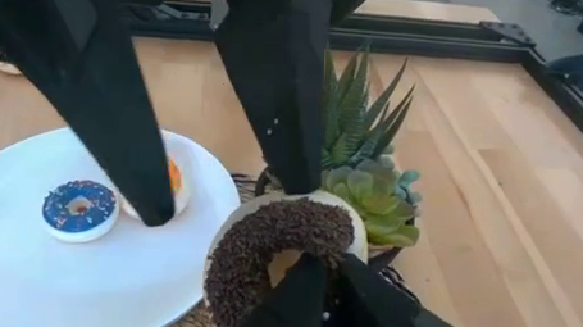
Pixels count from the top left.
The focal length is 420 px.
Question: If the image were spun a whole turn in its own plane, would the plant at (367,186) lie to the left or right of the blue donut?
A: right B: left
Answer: A

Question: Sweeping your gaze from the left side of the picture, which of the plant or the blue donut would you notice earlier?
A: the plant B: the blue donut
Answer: B

